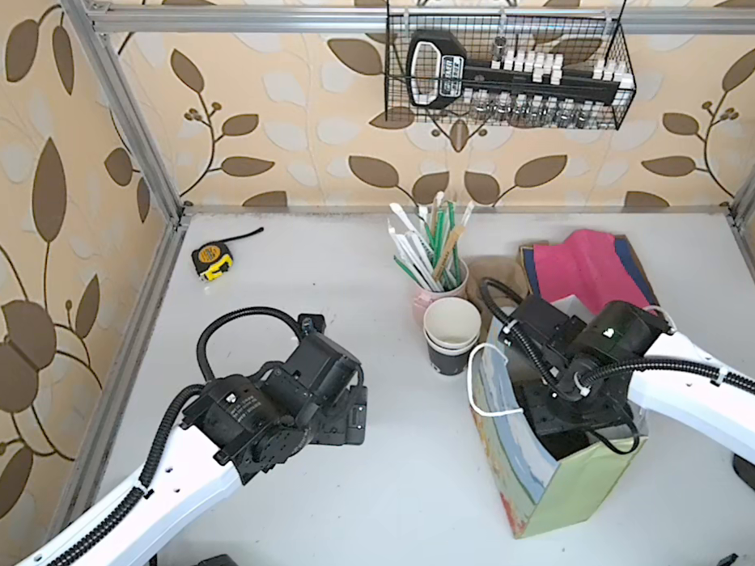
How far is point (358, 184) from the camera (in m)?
1.214
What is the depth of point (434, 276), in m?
0.967
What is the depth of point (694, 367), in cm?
48.9
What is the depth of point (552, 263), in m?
1.088
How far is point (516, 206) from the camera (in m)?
1.253
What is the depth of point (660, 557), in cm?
81.9
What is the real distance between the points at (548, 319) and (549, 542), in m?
0.397
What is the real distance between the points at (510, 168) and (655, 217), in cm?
31.5
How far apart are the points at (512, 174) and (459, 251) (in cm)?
29.4
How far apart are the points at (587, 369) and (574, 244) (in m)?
0.571
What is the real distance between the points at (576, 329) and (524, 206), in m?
0.685
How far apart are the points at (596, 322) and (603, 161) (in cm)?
69.7
